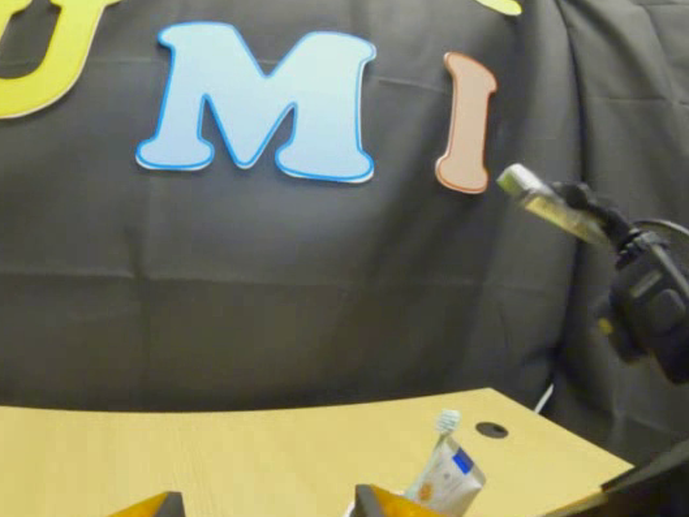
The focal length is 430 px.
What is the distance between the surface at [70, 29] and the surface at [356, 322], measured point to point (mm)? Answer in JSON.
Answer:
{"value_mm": 1006}
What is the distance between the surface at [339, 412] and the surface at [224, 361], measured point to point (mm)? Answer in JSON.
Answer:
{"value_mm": 264}
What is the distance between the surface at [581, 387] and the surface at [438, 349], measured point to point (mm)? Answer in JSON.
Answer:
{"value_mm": 484}
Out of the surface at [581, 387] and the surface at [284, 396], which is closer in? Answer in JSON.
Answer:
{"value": "surface at [284, 396]"}
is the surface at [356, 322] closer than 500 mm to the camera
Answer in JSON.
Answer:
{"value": false}
